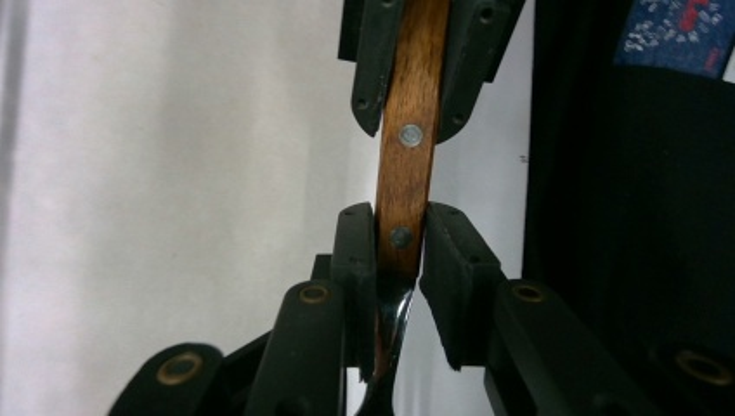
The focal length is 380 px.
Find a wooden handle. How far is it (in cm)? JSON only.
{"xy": [411, 104], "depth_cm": 8.4}
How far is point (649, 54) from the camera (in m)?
0.173
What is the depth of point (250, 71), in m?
0.159
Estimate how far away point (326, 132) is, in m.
0.156
